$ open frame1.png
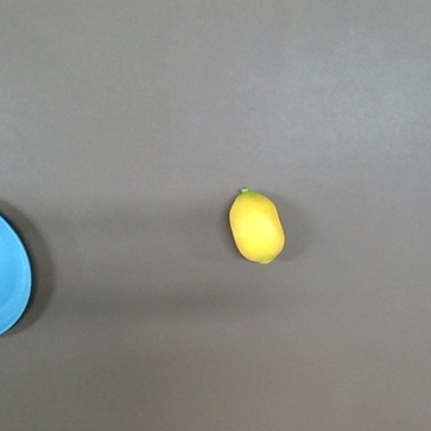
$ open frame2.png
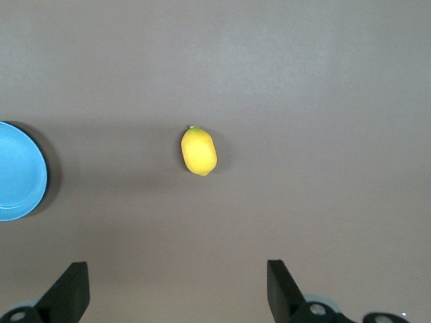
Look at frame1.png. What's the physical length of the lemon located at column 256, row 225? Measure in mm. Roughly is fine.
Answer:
95
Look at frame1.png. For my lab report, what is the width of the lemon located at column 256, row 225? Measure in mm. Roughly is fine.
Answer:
59
